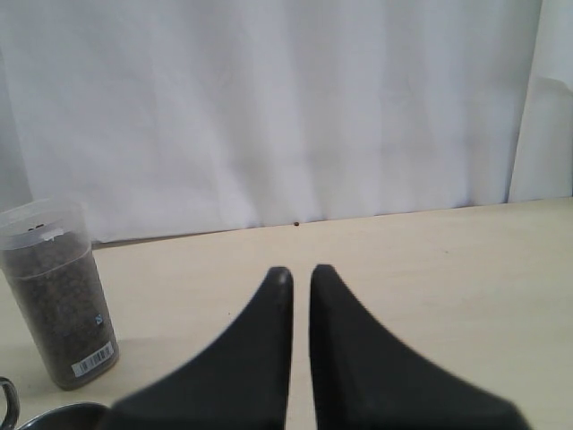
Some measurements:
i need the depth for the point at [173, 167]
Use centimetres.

Estimated at 68.6 cm.

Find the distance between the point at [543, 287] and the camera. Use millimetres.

Approximately 506 mm.

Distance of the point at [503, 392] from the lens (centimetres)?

About 37.3 cm.

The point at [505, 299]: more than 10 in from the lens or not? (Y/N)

Y

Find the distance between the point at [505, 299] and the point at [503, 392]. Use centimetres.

I get 14.2 cm.

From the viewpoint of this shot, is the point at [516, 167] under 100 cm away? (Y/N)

Y

